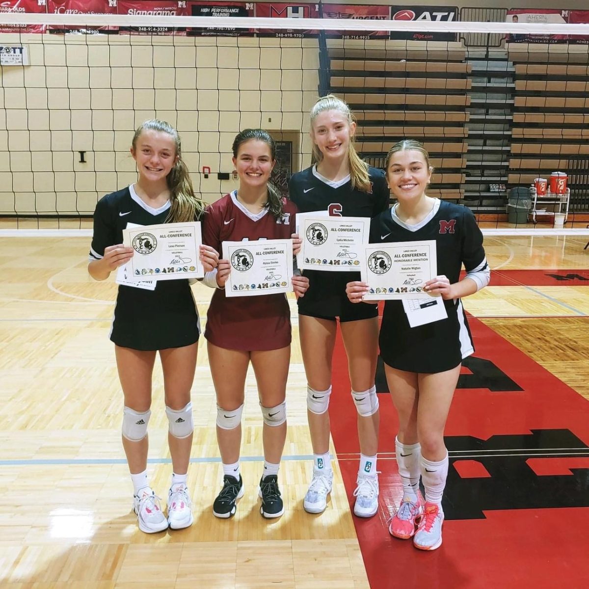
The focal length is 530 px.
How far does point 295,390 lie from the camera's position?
11.5ft

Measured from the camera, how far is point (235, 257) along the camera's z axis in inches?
79.0

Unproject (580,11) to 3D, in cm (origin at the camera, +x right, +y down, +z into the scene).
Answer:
(633, -627, 1177)

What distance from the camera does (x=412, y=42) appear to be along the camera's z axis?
11445mm

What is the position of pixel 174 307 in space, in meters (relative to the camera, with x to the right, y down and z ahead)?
(-0.46, 0.05, 2.02)

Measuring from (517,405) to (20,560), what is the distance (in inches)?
108

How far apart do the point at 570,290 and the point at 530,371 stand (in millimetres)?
2901

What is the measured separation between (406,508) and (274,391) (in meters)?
0.70

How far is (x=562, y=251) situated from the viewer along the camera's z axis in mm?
8852

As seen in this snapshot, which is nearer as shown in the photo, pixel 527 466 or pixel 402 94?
pixel 527 466

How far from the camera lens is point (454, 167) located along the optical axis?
1152cm

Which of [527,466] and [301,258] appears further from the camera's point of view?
[527,466]

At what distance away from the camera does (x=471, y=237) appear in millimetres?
1909

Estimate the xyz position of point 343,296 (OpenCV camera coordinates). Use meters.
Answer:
(0.20, 0.01, 2.14)

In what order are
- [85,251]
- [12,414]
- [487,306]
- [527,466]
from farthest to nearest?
[85,251] > [487,306] > [12,414] > [527,466]

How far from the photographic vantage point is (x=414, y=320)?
191 cm

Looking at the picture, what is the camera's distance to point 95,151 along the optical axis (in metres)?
12.2

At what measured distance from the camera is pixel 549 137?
39.1 feet

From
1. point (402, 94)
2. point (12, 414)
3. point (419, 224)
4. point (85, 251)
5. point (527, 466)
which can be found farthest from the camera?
point (402, 94)

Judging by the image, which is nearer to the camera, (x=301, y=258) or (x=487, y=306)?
(x=301, y=258)

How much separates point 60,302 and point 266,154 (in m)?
4.35

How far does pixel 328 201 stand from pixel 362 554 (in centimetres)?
136

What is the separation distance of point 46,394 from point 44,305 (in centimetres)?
237
